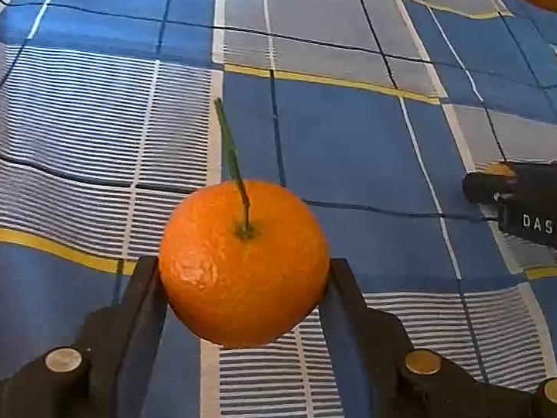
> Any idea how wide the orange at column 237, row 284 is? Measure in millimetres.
I'd say 38 mm.
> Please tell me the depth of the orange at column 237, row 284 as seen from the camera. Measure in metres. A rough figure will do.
Roughly 0.10 m from the viewpoint.
